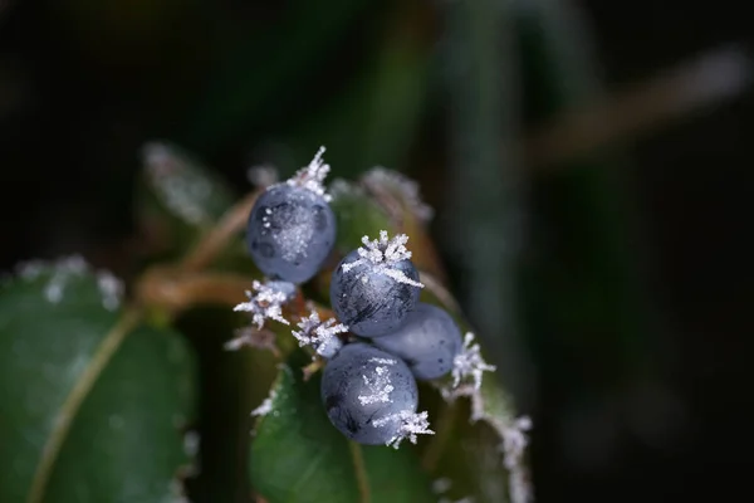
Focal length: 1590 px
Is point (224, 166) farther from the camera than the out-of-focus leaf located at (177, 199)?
Yes
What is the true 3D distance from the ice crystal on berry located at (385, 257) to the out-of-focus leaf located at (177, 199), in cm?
4.8 centimeters or so.
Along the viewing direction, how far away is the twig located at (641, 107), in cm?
The camera is 18.8 centimeters from the twig located at (641, 107).
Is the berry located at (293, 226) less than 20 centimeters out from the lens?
Yes
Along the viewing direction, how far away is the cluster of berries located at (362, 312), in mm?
It's 94 millimeters away.
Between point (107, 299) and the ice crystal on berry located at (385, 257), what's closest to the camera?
The ice crystal on berry located at (385, 257) is nearer.
